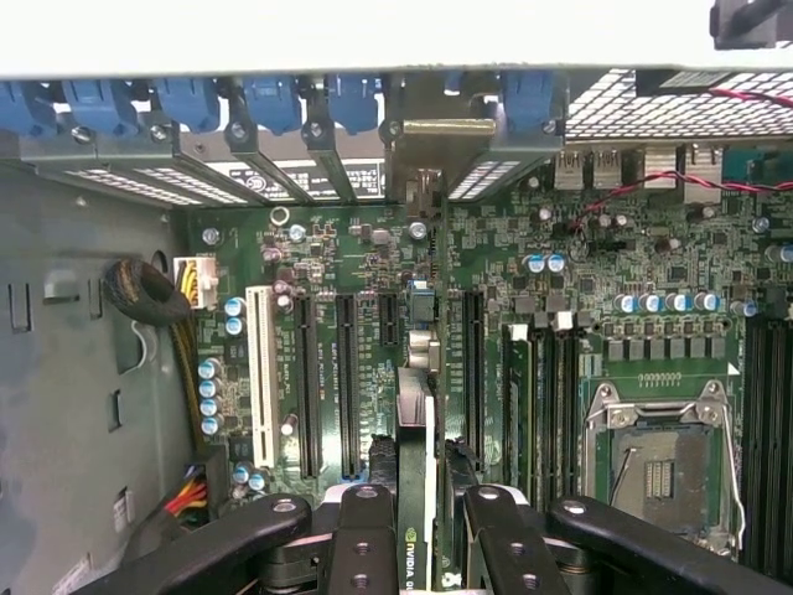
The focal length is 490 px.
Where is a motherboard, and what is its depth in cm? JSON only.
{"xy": [568, 321], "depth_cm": 22.4}
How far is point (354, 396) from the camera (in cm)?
24.2
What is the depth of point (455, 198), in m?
0.23
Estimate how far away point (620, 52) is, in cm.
8.7
